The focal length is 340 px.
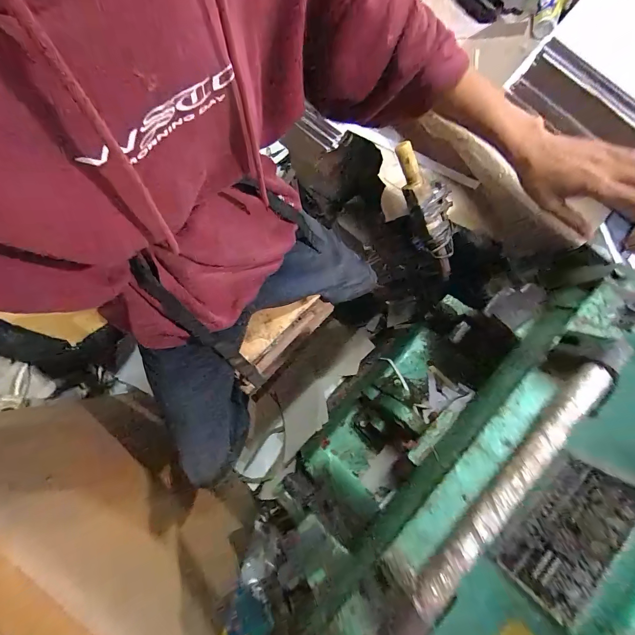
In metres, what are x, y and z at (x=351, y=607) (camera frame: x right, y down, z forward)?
(0.043, 0.371, 0.429)

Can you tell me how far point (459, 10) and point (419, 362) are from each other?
2.686 ft

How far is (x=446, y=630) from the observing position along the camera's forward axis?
42.5cm

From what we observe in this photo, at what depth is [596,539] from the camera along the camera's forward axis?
38.5 centimetres

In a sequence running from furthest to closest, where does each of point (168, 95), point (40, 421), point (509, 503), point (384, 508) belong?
point (40, 421), point (384, 508), point (509, 503), point (168, 95)

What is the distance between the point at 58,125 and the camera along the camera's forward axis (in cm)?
18.6

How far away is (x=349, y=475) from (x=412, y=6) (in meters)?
0.888

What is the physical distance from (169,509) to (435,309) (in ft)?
2.634

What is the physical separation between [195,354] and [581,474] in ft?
1.888

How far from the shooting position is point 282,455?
3.909 ft

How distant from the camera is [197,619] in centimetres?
57.9

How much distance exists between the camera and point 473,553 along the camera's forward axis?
352 mm

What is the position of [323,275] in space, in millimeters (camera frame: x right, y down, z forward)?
(12, -84, 663)

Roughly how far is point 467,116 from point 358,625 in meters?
0.640

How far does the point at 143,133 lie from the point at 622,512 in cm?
60.3

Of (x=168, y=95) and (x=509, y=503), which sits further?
(x=509, y=503)

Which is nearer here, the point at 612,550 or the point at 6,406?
the point at 612,550

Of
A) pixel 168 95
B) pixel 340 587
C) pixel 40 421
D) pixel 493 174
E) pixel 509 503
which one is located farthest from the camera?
pixel 40 421

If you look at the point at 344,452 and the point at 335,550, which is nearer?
the point at 335,550

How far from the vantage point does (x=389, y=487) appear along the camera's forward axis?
83.7 cm

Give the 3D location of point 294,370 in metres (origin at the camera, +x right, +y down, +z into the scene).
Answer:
(-0.084, 0.195, 1.245)

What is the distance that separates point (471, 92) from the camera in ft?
1.307

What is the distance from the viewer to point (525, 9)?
2.470ft
